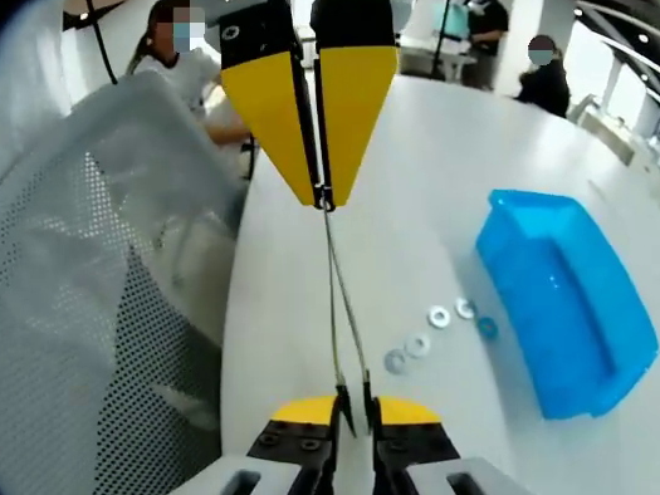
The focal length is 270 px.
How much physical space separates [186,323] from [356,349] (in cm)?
11.8

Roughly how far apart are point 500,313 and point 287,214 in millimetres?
191

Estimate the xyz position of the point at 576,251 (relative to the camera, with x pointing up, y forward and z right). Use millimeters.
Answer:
(1, 169, 229)

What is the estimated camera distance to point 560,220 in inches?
7.25

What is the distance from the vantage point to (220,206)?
0.761ft

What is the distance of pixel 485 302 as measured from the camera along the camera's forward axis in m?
0.17

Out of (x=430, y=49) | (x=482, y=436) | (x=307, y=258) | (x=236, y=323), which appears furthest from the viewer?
(x=430, y=49)

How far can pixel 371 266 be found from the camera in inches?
7.51

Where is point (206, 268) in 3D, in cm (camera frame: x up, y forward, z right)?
(-1.5, 19.7, -9.9)

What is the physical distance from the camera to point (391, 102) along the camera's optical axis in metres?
0.43

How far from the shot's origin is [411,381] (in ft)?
0.45

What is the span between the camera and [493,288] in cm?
17.4

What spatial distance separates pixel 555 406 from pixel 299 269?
200 mm

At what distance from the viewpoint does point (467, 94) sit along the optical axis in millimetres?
539

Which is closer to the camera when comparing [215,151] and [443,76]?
[215,151]

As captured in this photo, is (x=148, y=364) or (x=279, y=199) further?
(x=279, y=199)

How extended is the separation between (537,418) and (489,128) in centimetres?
46.4

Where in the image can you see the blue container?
[565, 303]
